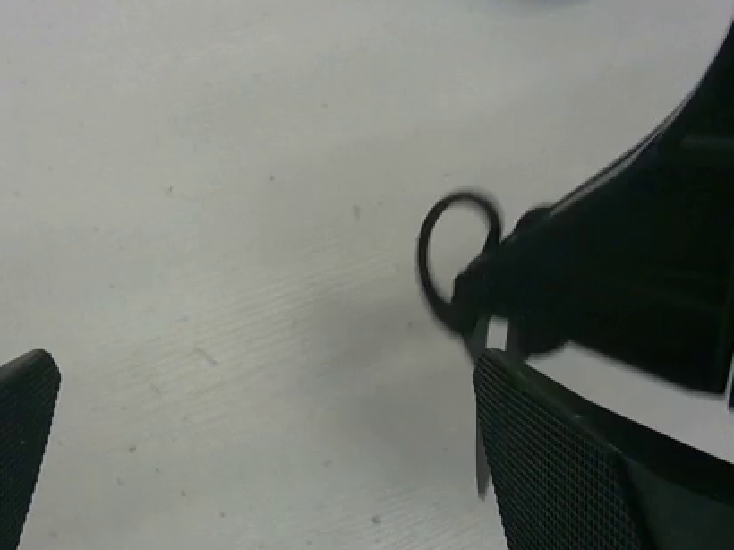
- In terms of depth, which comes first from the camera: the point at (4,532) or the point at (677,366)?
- Looking at the point at (4,532) and the point at (677,366), what sits nearer the lens is the point at (4,532).
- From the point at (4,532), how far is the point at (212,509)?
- A string stretched from the point at (4,532) to the point at (212,509) would measure 21.3cm.
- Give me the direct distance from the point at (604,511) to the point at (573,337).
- The actual distance between the point at (604,511) and the point at (573,337) is close to 11.8cm.
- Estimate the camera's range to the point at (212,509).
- From where the picture was taken, the point at (212,509) is about 32.0cm away.
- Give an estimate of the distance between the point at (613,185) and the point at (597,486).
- Straight-line distance, the point at (613,185) to the point at (597,486): 10.6cm.
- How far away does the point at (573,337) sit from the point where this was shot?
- From where the picture was taken, the point at (573,337) is about 20.8cm away.
